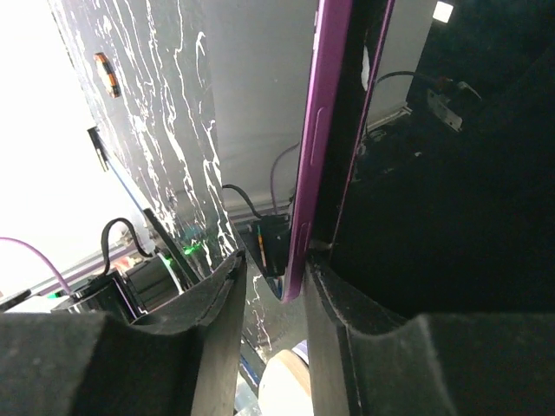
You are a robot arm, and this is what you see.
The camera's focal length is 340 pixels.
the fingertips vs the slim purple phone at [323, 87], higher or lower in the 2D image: lower
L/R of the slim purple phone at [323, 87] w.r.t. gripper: right
